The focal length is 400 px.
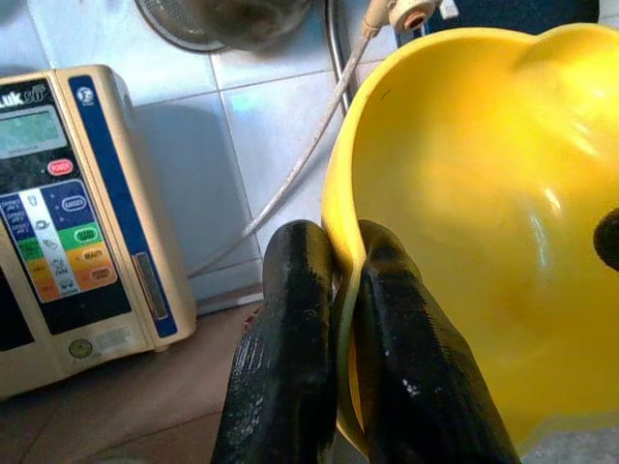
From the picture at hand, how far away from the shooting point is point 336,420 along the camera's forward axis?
6.0cm

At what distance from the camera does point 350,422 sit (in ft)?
0.24

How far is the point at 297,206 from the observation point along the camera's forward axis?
55.6cm

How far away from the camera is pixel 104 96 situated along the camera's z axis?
1.115 ft

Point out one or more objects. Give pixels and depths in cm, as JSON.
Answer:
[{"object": "yellow bowl", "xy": [485, 221], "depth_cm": 15.5}]

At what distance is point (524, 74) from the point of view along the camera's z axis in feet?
0.46

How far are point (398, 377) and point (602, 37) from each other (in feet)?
0.47

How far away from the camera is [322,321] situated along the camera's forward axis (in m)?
0.06

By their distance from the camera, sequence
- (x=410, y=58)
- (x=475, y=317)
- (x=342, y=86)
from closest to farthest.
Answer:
(x=410, y=58) < (x=475, y=317) < (x=342, y=86)

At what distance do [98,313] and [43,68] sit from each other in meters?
0.32

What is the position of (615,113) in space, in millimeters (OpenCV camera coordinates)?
(112, -44, 141)

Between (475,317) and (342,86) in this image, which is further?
(342,86)

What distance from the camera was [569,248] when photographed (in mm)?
147

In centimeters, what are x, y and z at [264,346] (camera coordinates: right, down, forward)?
(-0.7, 1.8, 6.0)

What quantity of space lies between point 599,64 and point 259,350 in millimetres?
156

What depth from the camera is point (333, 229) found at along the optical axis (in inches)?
3.57

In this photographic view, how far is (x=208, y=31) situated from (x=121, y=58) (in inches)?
5.04

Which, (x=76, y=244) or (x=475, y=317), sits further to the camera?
(x=76, y=244)
